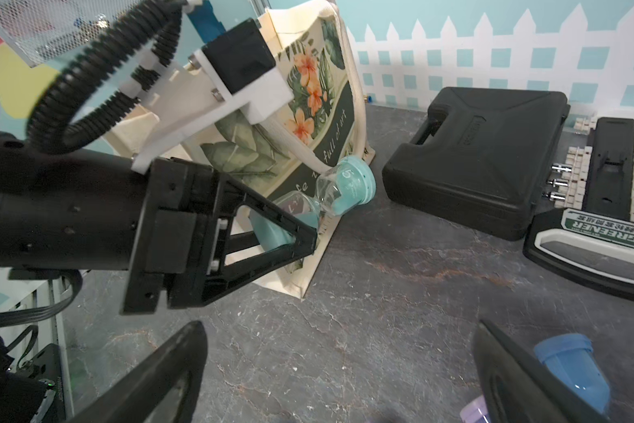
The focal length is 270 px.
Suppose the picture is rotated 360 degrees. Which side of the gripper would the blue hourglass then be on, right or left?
Right
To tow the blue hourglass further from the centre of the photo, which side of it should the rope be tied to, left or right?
Right
